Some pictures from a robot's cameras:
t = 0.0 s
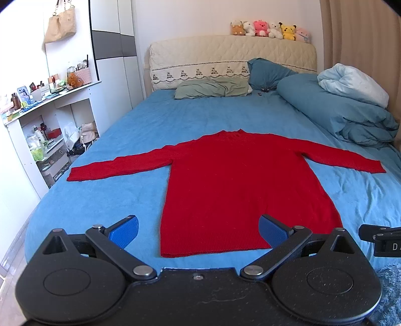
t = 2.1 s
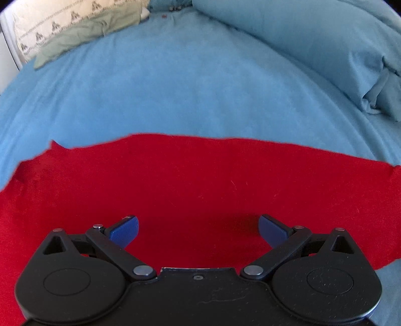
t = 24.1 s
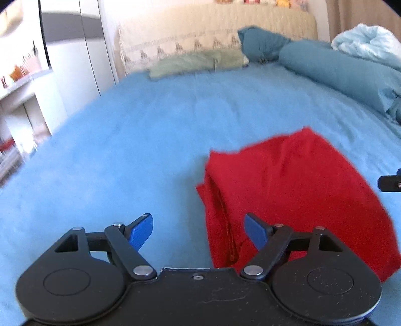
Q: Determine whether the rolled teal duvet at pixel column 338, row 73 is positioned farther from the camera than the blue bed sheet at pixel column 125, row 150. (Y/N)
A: Y
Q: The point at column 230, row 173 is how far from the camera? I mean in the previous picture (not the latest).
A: Roughly 16.8 cm.
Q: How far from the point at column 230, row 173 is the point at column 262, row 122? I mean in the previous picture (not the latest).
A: They're about 8.6 cm apart.
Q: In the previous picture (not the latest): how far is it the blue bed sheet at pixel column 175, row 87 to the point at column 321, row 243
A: roughly 27.0 cm
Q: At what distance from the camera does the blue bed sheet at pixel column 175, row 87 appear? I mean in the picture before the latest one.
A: Roughly 26.4 cm.
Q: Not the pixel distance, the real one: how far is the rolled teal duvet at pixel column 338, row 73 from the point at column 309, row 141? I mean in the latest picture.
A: Somewhere around 56.4 cm.
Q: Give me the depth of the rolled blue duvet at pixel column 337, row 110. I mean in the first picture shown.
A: It's about 63.3 cm away.
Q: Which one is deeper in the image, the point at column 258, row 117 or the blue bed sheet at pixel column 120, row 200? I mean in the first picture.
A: The point at column 258, row 117 is farther.
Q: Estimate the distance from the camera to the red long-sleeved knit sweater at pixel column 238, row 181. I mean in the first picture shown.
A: It's about 50.4 cm away.
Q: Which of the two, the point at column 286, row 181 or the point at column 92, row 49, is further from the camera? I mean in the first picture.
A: The point at column 92, row 49 is farther.
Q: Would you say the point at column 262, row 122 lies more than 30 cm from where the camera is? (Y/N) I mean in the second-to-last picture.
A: N
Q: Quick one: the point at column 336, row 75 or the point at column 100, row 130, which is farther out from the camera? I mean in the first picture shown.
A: The point at column 100, row 130 is farther.
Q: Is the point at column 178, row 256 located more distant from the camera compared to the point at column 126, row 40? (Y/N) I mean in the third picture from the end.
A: N
